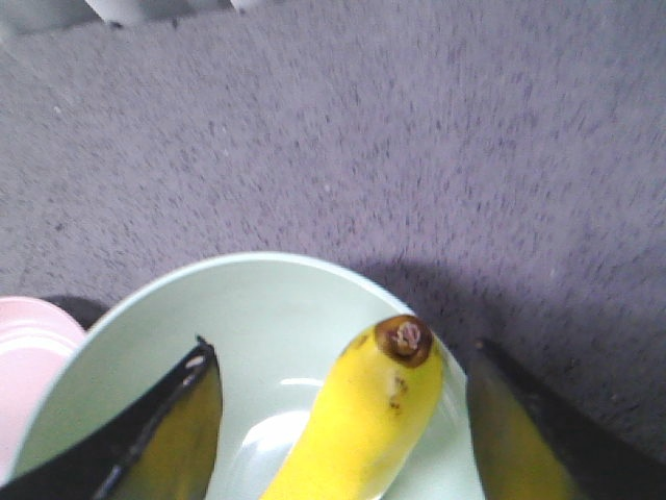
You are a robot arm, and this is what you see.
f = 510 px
Q: Which object has the greater depth, pixel [429, 181] or pixel [549, 383]?
A: pixel [429, 181]
Q: How far off is pixel [44, 449] from whoever took this picture?
A: 21.6 centimeters
Q: Is it pixel [505, 160] or pixel [187, 173] that's closer to the camera?
A: pixel [505, 160]
Q: Pixel [498, 373] to pixel [429, 181], how far?
A: 22.3 centimeters
Q: For the log: distance between pixel [187, 173] and pixel [200, 288]?
A: 16.8 centimeters
